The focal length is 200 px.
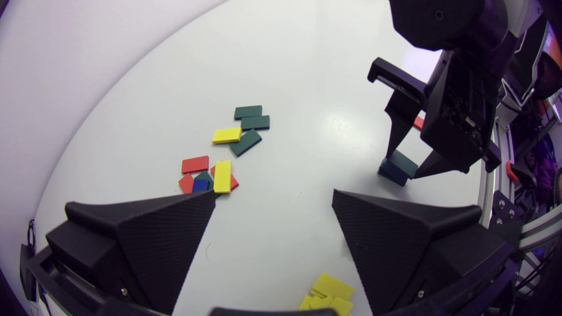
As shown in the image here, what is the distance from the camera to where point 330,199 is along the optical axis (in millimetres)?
222

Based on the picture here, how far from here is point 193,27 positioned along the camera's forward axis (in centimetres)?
52.9

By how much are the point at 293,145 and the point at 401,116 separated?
0.147m

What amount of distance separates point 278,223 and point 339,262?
0.279ft

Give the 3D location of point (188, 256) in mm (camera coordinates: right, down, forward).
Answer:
(-40, 53, 78)

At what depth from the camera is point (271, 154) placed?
10.37 inches

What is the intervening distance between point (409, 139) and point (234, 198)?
261 millimetres

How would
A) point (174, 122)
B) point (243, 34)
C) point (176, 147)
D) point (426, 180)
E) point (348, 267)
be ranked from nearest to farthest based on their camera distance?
point (348, 267) → point (426, 180) → point (176, 147) → point (174, 122) → point (243, 34)

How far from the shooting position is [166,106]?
345mm

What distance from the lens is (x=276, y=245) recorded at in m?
0.204

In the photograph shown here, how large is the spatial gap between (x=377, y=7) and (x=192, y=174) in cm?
72.8

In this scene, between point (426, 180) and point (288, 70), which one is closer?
point (426, 180)

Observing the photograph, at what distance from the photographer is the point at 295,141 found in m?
0.269

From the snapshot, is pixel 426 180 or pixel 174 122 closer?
pixel 426 180

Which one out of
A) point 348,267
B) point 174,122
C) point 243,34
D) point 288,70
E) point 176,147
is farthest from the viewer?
point 243,34

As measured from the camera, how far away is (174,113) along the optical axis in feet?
1.090

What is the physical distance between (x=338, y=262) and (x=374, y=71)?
0.199 metres

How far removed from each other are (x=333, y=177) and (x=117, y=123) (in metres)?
0.450

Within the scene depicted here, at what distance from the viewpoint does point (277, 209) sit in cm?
22.6

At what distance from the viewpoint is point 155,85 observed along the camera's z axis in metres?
0.392

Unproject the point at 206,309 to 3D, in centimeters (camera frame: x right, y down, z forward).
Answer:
(-7.9, 19.9, 16.8)

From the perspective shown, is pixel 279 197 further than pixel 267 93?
No

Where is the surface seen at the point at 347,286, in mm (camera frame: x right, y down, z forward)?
(77, 147, 156)
